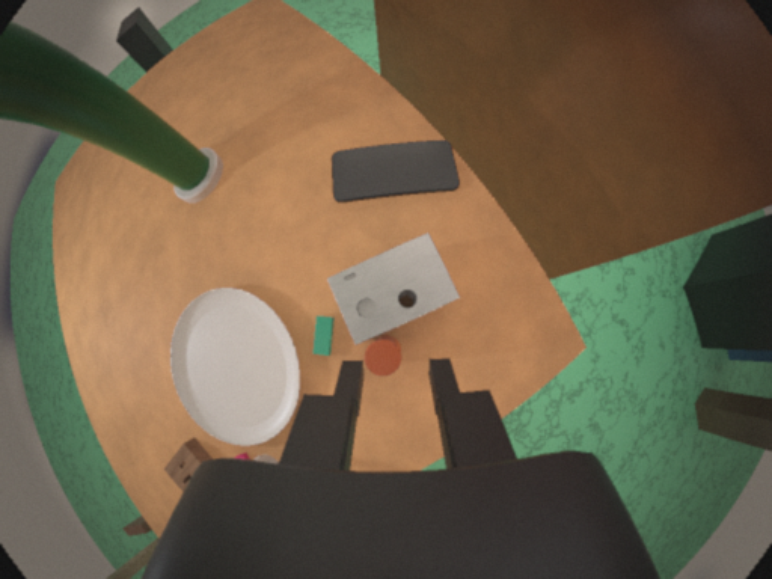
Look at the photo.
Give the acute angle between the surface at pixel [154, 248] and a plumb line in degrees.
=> 90°
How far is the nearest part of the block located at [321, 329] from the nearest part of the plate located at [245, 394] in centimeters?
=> 1.9 cm
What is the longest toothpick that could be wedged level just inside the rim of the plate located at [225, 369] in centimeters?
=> 20.6 cm
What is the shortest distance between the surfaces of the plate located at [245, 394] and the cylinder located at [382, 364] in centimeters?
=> 8.6 cm
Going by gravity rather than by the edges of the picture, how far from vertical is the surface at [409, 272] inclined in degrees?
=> 90°
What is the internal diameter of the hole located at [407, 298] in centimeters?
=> 1.8 cm
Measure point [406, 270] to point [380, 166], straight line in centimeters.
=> 16.2 cm
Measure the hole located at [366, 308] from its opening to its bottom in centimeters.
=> 0.8 cm
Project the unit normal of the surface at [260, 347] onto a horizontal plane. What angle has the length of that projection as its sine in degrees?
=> 0°
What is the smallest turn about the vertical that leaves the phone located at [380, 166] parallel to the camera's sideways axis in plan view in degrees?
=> 6°
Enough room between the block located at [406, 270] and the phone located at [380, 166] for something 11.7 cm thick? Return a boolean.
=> false
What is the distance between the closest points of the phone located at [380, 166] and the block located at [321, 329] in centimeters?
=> 14.1 cm
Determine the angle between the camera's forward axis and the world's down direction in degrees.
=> 7°
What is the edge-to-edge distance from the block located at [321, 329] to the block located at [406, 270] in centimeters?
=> 2.2 cm
